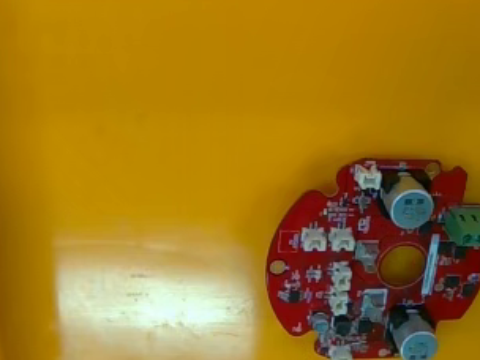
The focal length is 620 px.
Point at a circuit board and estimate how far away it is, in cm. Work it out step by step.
Position in the image: (382, 259)
Opposite edges: (316, 339), (447, 171)
Apparent size = √((447 − 316)² + (339 − 171)²) = 213 px
True size ≈ 8.6 cm
Distance from the camera = focal length × true size / apparent size = 620 × 8.6 / 213 = 25.0 cm
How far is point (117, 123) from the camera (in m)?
0.232
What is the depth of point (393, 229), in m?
0.238
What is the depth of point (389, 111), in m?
0.232
